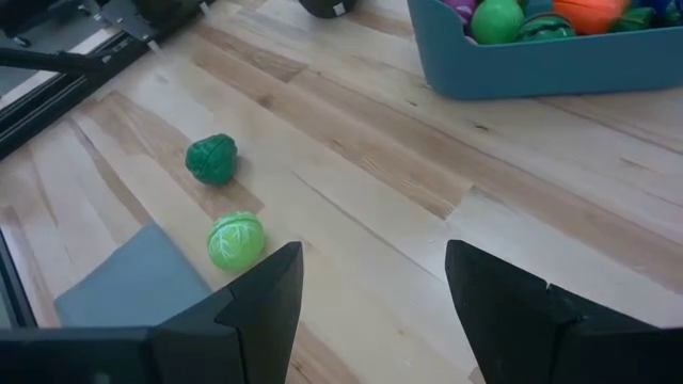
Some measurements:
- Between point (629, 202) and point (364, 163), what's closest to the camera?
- point (629, 202)
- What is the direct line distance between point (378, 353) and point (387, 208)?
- approx. 12.0 cm
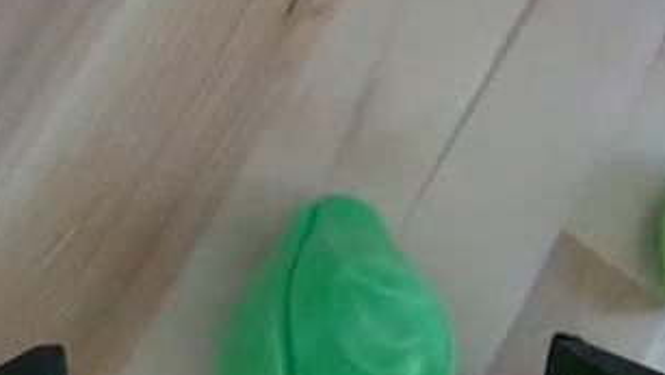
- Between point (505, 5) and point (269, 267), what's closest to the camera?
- point (269, 267)
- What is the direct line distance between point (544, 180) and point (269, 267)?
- approx. 9.4 cm
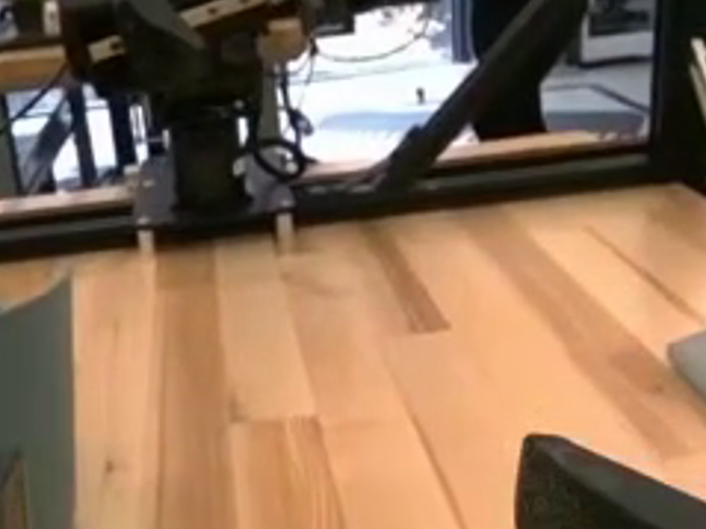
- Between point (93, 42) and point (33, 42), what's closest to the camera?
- point (93, 42)
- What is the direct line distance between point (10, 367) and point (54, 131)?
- approx. 281.1 cm
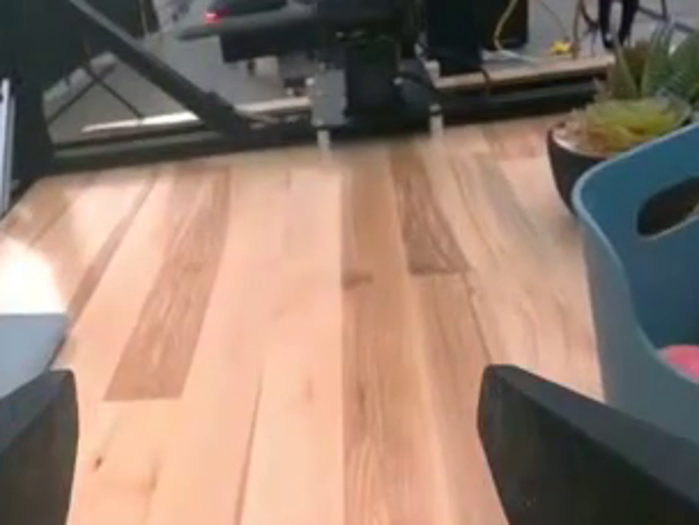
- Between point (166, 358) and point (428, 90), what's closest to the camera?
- point (166, 358)
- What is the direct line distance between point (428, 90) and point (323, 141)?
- approx. 11.2 cm
